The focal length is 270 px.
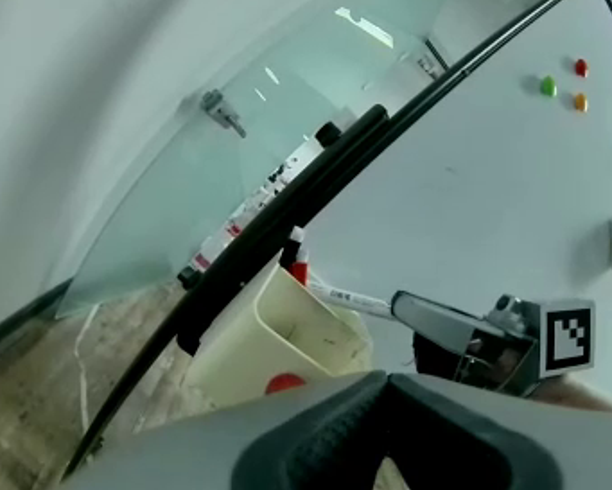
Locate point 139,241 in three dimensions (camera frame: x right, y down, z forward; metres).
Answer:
(-0.708, -0.011, 1.128)

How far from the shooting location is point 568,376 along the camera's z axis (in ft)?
0.47

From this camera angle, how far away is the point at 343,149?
0.796ft

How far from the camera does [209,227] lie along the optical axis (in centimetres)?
156.8

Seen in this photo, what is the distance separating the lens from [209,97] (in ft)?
2.45

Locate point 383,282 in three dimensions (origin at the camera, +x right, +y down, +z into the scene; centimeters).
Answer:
(8.3, 4.2, 28.7)

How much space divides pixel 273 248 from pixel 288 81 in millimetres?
975

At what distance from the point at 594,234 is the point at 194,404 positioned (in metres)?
1.51

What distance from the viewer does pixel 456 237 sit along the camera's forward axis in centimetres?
27.7

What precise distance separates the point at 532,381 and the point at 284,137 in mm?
1418

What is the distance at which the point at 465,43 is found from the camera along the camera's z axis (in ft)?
4.43

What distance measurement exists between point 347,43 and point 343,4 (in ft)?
0.81

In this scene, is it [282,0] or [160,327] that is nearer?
[160,327]

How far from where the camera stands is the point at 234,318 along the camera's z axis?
19.9 cm

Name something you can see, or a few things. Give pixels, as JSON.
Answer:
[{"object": "holder", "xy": [280, 338]}]

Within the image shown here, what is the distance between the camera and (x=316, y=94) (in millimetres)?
1223

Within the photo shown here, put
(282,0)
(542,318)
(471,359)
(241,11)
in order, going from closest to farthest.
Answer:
(542,318) → (471,359) → (241,11) → (282,0)

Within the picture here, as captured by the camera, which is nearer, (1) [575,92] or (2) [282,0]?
(1) [575,92]
